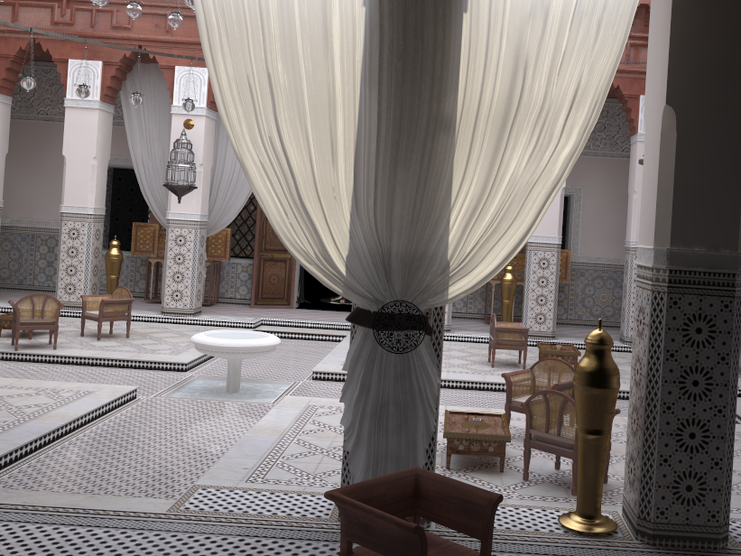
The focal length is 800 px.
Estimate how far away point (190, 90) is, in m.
5.124
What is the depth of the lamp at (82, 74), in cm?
484.5
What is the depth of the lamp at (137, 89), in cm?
503.1
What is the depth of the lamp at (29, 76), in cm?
461.5
